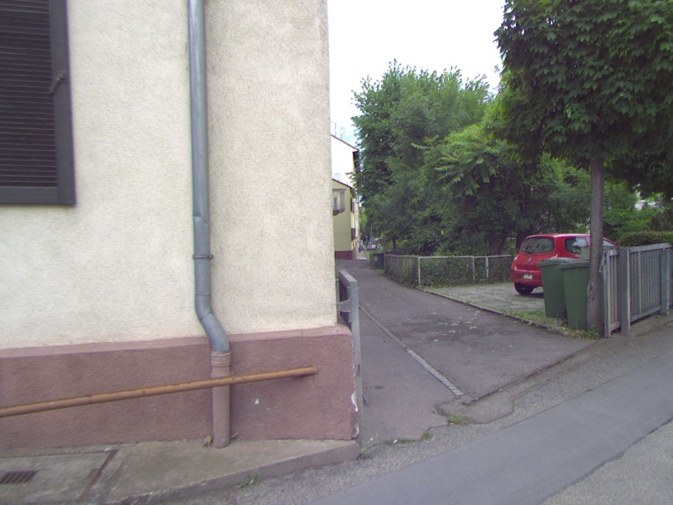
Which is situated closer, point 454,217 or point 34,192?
point 34,192

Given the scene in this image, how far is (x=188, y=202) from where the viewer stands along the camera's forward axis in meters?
3.40

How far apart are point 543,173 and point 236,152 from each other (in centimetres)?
1633

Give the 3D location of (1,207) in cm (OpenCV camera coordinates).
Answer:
(-200, -26, 329)

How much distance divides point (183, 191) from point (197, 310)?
0.74m

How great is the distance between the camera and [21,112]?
3195 millimetres

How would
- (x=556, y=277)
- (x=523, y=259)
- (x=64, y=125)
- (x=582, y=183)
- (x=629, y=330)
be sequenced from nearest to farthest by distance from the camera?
(x=64, y=125) → (x=629, y=330) → (x=556, y=277) → (x=523, y=259) → (x=582, y=183)

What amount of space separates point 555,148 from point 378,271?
19840 mm

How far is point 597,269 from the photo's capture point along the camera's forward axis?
706 cm

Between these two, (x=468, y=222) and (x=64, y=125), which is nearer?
(x=64, y=125)

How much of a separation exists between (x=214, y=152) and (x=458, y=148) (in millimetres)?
15851

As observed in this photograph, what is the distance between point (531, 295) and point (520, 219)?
24.1 ft

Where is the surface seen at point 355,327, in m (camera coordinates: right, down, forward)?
(0.34, 1.28, 9.16)

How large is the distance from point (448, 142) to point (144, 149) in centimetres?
1635

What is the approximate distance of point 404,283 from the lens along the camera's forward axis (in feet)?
59.6

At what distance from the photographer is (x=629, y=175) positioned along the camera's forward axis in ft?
32.6

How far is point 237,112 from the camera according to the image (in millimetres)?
3382

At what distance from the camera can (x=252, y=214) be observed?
135 inches

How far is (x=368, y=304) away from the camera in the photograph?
12834mm

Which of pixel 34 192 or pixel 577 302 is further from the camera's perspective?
pixel 577 302

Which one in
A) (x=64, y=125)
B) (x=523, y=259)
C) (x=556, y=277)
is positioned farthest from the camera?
(x=523, y=259)

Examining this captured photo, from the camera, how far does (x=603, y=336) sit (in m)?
6.92

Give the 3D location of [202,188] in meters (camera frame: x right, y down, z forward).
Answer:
(-0.82, -0.38, 3.26)
